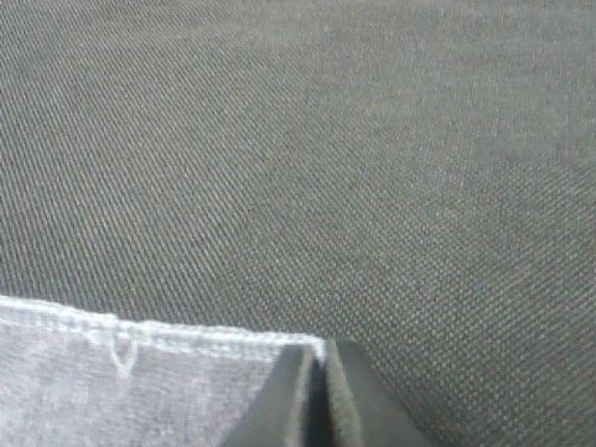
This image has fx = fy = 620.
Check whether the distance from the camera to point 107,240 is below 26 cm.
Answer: Yep
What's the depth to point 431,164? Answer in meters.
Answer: 0.189 m
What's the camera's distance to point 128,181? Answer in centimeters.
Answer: 20.0 cm
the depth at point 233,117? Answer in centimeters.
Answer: 21.3 cm
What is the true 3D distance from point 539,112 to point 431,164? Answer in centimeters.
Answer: 4.1 cm
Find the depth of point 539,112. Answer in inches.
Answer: 7.8 in
